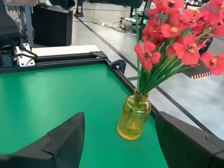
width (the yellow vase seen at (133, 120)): 6.0 cm
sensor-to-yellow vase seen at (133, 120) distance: 39.2 cm
